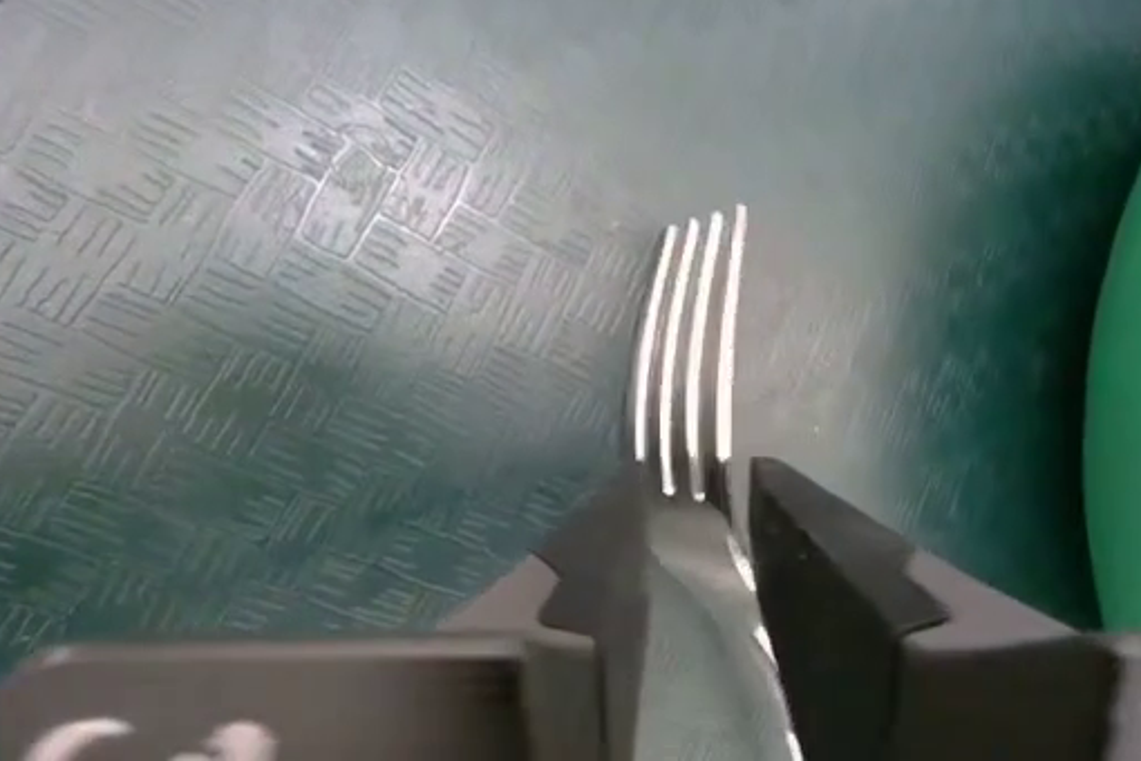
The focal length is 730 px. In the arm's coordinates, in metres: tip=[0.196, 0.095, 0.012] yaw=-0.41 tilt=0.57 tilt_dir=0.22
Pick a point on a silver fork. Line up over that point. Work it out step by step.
Silver fork: at (692, 359)
Where the gripper would land: (634, 470)
Error right in the image ≈ 0.009 m
Error up in the image ≈ 0.020 m
Image right, in the arm's axes = (cos(yaw), sin(yaw)) = (cos(-0.41), sin(-0.41)) = (0.917, -0.399)
Image up, in the arm's axes = (-sin(yaw), cos(yaw)) = (0.399, 0.917)
Move = error right · image right + error up · image up = 0.009 · (0.917, -0.399) + 0.020 · (0.399, 0.917) = (0.016, 0.015) m
Goal = tip + move = (0.196, 0.095) + (0.016, 0.015) = (0.212, 0.110) m
Distance to move = √(0.016² + 0.015²) = 0.022 m
Lined up to begin with (within 0.02 m)? 0.022 ≥ 0.02, so no
